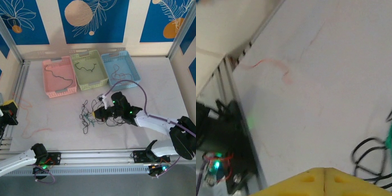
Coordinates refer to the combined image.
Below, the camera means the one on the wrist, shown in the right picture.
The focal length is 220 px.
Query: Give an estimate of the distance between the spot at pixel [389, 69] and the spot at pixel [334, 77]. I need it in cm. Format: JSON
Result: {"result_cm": 8.5}
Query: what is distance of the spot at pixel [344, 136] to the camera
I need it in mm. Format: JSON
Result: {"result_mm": 261}
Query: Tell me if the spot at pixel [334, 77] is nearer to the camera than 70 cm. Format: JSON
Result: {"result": true}
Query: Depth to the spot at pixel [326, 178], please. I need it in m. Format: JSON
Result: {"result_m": 0.078}
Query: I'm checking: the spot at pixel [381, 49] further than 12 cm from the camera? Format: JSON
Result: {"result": true}
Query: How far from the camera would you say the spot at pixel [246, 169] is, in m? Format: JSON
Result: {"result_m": 0.368}
